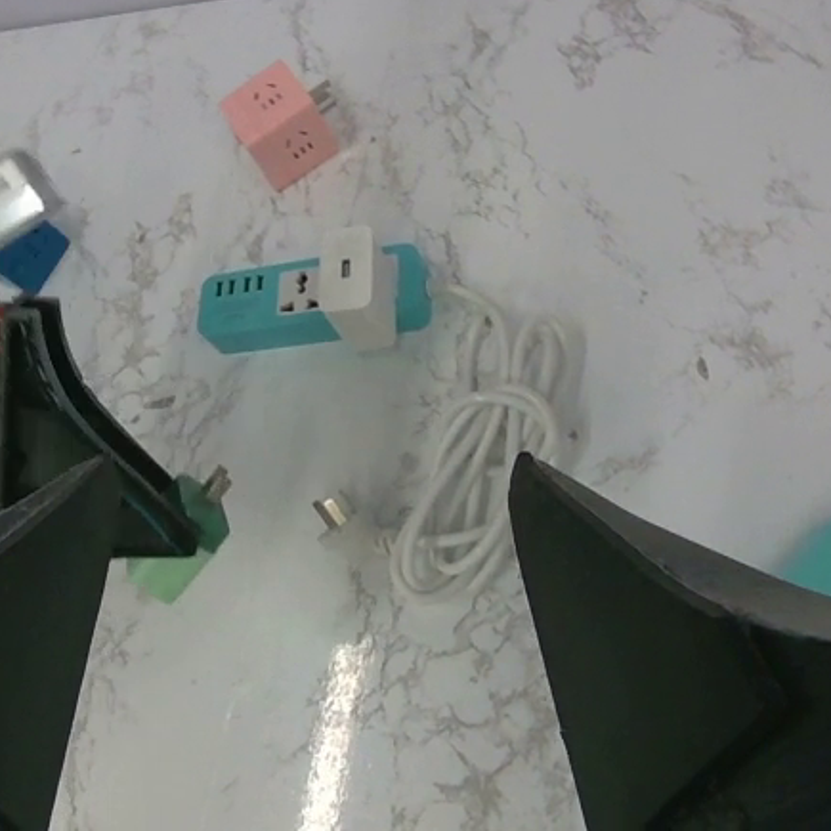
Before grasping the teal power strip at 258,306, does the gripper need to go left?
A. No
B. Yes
B. Yes
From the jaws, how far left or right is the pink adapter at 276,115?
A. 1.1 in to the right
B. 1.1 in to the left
B. 1.1 in to the left
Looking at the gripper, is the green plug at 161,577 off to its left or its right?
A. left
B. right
A. left
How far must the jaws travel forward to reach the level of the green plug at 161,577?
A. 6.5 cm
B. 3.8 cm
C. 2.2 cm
A. 6.5 cm
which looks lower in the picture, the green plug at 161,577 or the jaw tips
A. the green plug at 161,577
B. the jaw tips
A. the green plug at 161,577
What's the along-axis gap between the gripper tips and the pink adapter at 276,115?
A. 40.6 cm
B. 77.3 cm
A. 40.6 cm
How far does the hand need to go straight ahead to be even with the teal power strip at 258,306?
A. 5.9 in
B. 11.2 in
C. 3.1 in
B. 11.2 in
